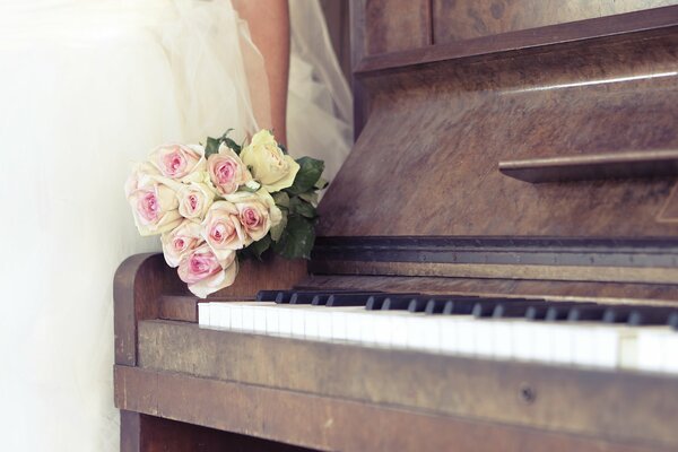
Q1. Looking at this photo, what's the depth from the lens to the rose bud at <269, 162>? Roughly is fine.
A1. 2.1 metres or so.

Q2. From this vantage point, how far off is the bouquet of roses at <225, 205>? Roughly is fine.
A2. 2.0 metres or so.

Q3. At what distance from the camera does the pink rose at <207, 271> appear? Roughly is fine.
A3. I'd say 2.0 metres.

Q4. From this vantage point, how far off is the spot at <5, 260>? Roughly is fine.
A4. The camera is 2.0 metres from the spot at <5, 260>.

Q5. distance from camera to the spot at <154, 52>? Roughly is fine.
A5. 2.2 metres, roughly.

